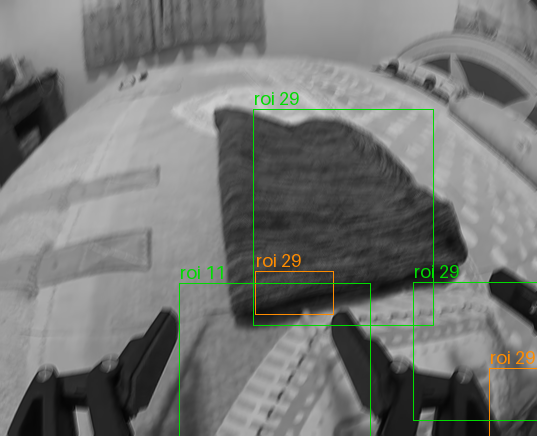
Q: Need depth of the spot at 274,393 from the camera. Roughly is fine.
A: 12 cm
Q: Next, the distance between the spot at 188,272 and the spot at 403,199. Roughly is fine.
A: 20 cm
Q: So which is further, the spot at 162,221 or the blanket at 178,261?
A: the spot at 162,221
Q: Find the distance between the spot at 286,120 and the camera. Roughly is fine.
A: 40 cm
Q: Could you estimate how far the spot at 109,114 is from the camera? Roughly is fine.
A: 46 cm
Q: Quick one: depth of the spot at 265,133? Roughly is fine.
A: 26 cm
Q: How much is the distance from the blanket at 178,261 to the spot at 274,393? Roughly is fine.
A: 12 cm
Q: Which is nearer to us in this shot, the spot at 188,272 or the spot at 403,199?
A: the spot at 188,272
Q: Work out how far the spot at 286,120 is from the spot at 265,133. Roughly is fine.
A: 15 cm
